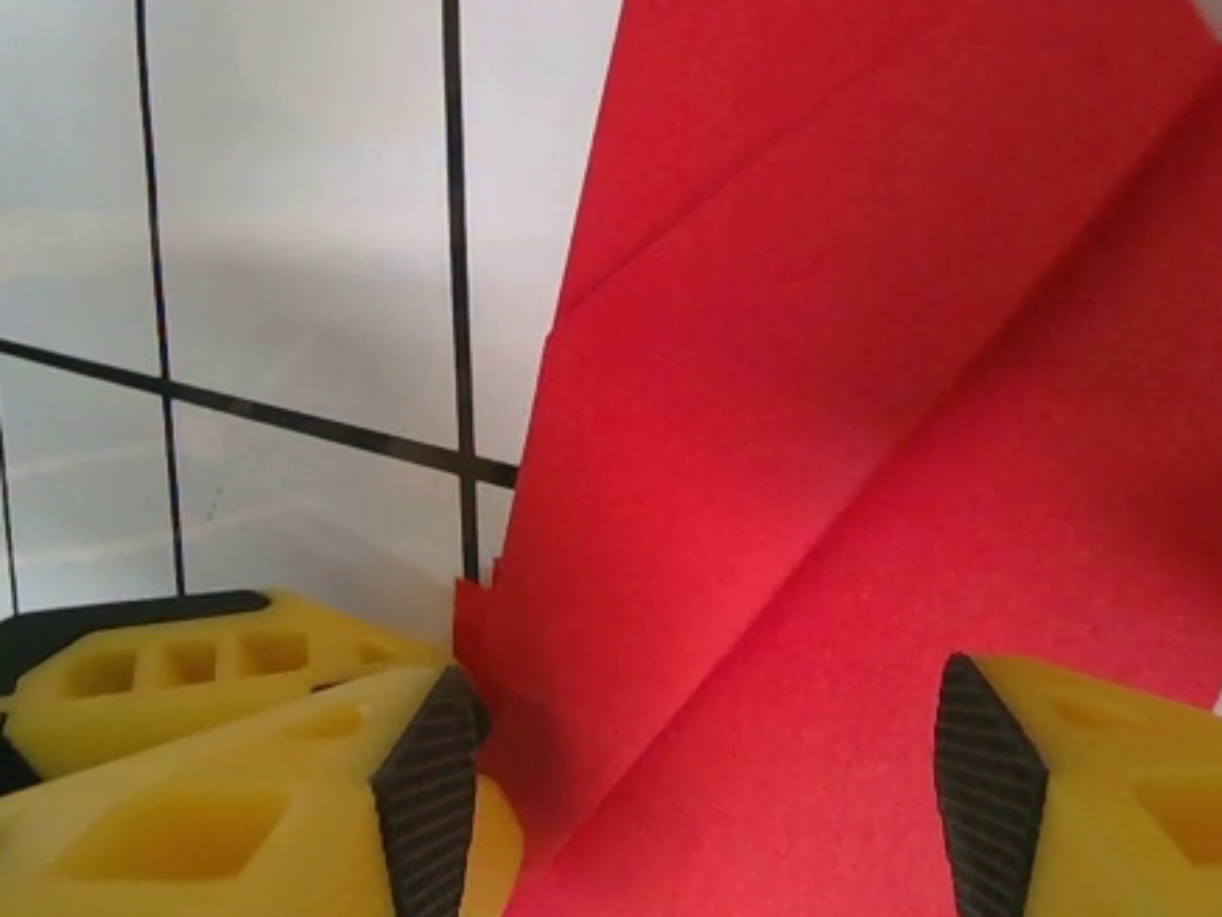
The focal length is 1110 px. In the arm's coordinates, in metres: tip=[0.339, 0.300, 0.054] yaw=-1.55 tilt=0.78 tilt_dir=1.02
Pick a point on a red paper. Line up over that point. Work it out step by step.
Red paper: pixel (829, 465)
Going straight down, the gripper lands at: (932, 594)
Gap right in the picture ≈ -0.012 m
Gap up in the picture ≈ 0.013 m
Picture right, in the arm's axes = (cos(yaw), sin(yaw)) = (cos(-1.55), sin(-1.55)) = (0.021, -1.000)
Picture up, in the arm's axes = (-sin(yaw), cos(yaw)) = (1.000, 0.021)
Move = gap right × picture right + gap up × picture up = -0.012 × (0.021, -1.000) + 0.013 × (1.000, 0.021) = (0.013, 0.012) m
Goal = tip + move = (0.339, 0.300) + (0.013, 0.012) = (0.352, 0.312) m
Distance to move = √(0.013² + 0.012²) = 0.018 m
Lined up already (within 0.02 m)? 0.018 < 0.02, so yes
